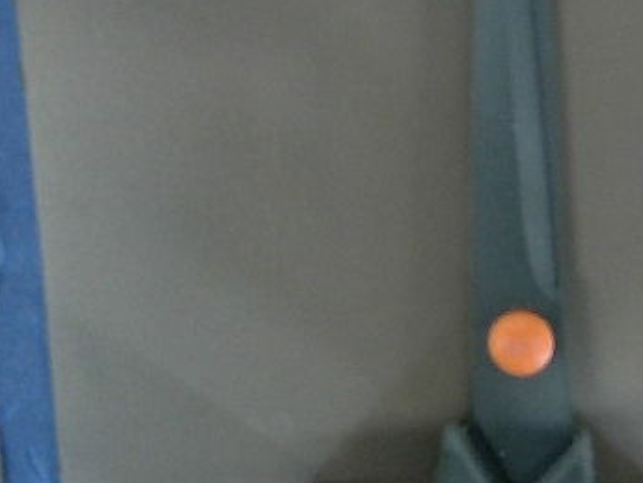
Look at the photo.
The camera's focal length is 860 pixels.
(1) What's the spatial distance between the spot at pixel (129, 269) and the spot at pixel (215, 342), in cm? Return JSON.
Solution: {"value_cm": 1.8}
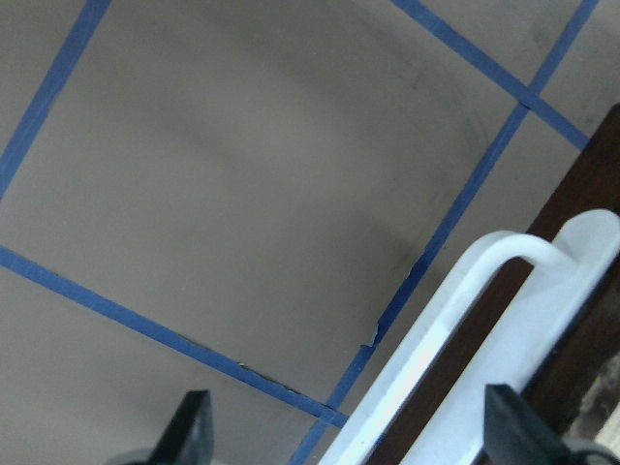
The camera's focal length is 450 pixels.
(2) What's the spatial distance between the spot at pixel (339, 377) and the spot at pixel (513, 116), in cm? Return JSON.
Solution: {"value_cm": 20.5}
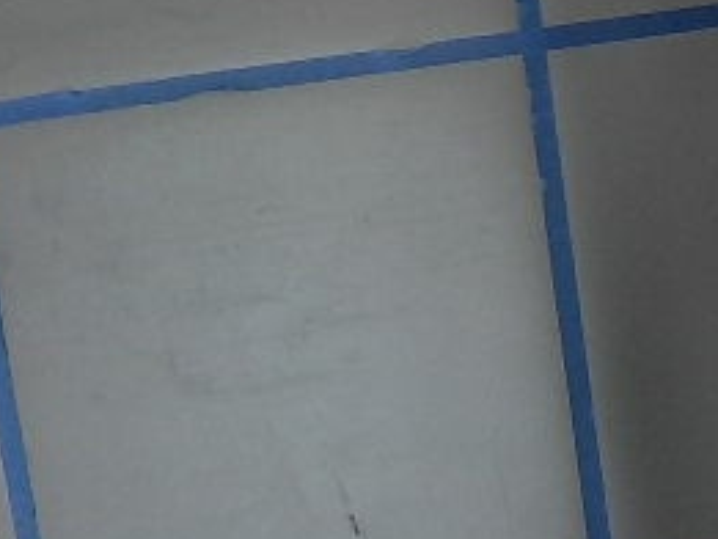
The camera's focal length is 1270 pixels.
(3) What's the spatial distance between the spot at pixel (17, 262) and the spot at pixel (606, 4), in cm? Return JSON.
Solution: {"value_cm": 26.9}
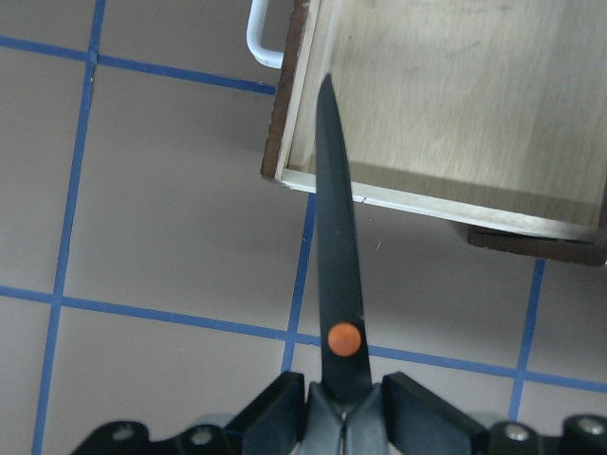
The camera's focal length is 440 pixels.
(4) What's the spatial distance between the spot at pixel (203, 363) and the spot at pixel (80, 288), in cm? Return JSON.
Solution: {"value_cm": 14.8}
